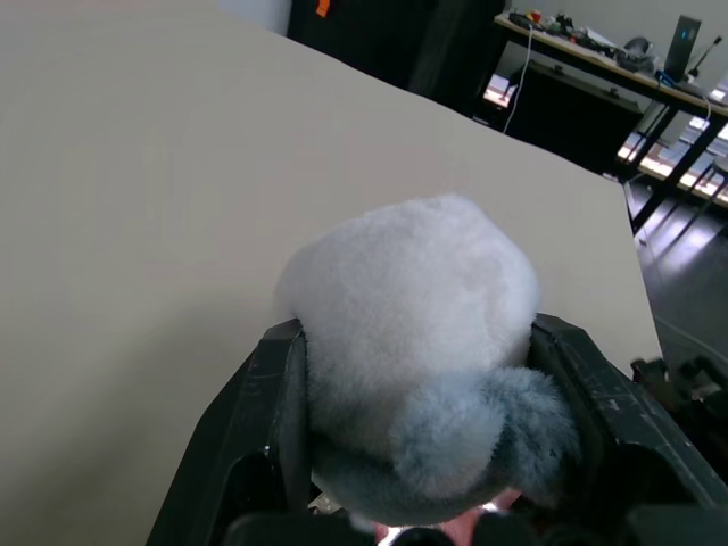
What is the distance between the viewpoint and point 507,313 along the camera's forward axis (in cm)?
8.7

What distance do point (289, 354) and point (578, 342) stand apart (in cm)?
5.1

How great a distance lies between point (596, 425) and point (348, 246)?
2.12 inches

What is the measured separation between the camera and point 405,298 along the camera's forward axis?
82mm

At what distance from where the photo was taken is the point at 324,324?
86mm

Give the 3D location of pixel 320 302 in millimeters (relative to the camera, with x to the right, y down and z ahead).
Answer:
(-9, 5, 89)

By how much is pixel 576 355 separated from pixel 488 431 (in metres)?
0.021

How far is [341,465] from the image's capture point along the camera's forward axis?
8.2 centimetres

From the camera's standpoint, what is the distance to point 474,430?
0.223 ft

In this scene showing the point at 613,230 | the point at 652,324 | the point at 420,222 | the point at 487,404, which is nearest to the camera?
the point at 487,404

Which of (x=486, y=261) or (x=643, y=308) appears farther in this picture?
(x=643, y=308)

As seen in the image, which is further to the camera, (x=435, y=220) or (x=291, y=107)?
(x=291, y=107)

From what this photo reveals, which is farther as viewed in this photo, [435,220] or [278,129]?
[278,129]

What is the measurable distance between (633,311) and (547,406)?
0.321 metres

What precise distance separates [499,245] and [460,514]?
2.04 inches

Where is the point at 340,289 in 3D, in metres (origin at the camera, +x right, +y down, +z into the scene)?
(-0.004, 0.003, 0.087)

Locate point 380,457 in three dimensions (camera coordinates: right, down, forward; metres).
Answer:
(0.003, 0.032, 0.078)

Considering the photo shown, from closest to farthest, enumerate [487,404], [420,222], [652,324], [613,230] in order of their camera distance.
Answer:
[487,404], [420,222], [652,324], [613,230]

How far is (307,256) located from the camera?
97mm

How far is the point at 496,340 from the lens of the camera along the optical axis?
83 mm

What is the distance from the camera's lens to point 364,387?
0.260 feet

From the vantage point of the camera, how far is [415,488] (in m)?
0.072

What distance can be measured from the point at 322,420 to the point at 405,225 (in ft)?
0.135
